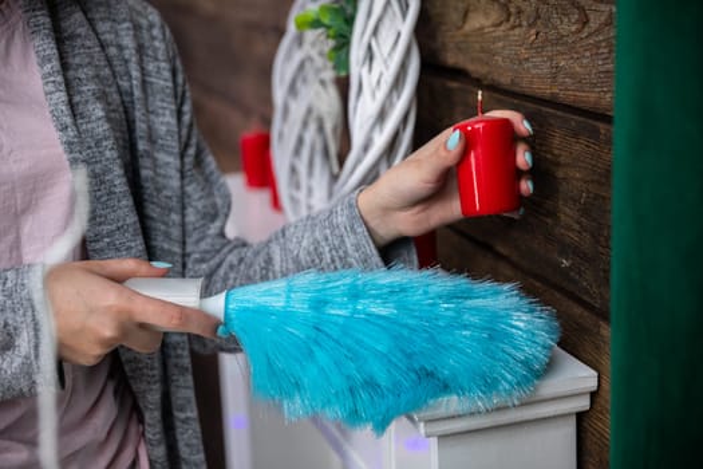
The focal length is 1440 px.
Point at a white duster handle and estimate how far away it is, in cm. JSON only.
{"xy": [180, 294], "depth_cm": 127.7}
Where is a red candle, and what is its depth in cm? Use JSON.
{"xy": [488, 166], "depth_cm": 135.3}
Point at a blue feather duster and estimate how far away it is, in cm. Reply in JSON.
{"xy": [387, 343], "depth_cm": 127.2}
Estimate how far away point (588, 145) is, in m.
1.312
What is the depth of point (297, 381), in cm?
129.2
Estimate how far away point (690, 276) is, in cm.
118.0
